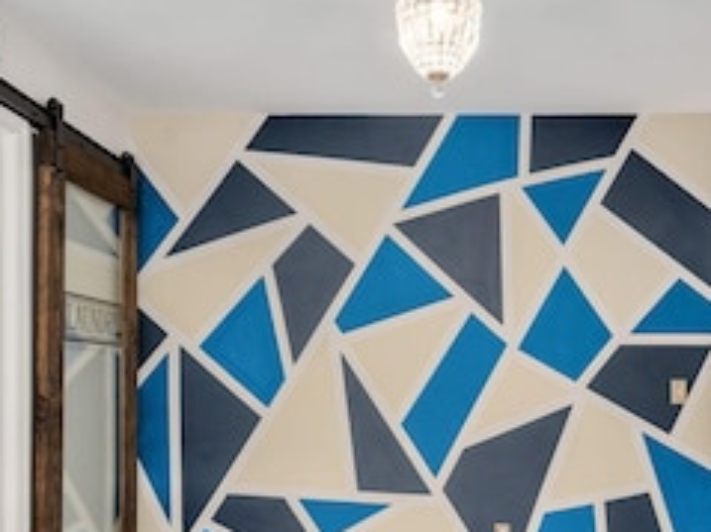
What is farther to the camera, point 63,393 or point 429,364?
point 429,364

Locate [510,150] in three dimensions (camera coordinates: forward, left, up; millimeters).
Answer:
(4413, -732, 522)

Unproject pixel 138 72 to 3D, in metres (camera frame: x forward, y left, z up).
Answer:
(4.01, 0.86, 0.75)

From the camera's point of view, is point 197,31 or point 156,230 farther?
point 156,230

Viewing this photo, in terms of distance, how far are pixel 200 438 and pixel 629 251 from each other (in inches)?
85.4

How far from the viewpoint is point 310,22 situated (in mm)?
3382

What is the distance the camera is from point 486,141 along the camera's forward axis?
4425mm

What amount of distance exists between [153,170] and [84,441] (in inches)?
53.8

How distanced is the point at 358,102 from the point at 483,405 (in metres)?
1.47

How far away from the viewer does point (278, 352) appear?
4.37 meters

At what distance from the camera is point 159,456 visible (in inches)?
172

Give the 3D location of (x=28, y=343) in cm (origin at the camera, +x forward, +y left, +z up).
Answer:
(341, 114, -29)

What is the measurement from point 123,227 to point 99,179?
0.36m

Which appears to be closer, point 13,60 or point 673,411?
point 13,60

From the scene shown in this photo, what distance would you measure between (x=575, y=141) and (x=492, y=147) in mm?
388

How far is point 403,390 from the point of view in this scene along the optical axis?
4.30 m

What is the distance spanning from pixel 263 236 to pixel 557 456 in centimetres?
171

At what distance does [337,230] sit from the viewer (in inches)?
174

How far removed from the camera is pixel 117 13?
11.1ft

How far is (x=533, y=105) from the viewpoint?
4.26m

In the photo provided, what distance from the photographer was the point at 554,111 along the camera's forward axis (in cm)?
434
